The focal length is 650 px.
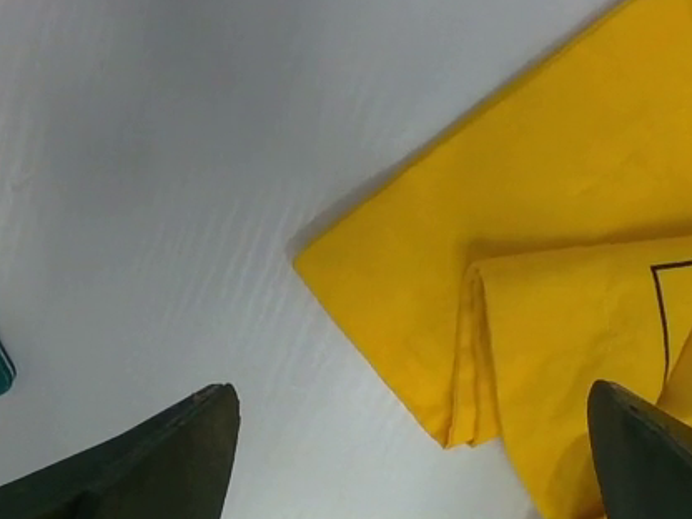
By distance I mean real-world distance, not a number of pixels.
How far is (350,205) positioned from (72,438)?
12.4 cm

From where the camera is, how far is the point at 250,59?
0.194 m

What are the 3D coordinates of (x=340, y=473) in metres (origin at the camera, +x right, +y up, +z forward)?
(-0.002, -0.082, 0.246)

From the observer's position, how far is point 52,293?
0.208m

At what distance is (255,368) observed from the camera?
226mm

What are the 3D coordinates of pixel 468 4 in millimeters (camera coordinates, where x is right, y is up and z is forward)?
(37, 76, 197)

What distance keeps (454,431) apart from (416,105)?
0.390 feet

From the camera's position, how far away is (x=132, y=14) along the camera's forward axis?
0.186 meters

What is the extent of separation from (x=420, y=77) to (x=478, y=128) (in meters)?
0.025

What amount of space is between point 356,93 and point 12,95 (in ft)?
0.312

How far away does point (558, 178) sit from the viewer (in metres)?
0.216

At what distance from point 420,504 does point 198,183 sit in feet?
0.501

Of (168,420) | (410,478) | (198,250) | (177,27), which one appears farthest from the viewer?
(410,478)

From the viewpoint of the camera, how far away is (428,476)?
9.95 inches

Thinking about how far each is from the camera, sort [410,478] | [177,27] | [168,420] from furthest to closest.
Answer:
[410,478], [177,27], [168,420]

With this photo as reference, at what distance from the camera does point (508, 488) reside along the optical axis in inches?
10.26

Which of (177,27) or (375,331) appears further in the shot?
(375,331)

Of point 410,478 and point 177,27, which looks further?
point 410,478

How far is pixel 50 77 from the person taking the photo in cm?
18.9

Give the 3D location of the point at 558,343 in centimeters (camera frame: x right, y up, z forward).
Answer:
(7.4, -2.9, 22.0)

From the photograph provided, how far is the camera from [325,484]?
0.247 metres

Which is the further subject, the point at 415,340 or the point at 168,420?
the point at 415,340

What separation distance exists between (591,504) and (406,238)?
0.481 feet
